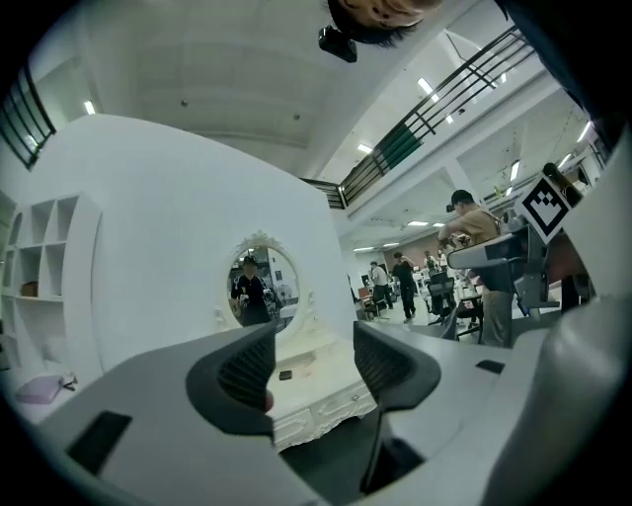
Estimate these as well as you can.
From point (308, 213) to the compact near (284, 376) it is 48 in.
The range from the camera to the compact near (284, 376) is 28 in.
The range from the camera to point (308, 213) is 52 in.
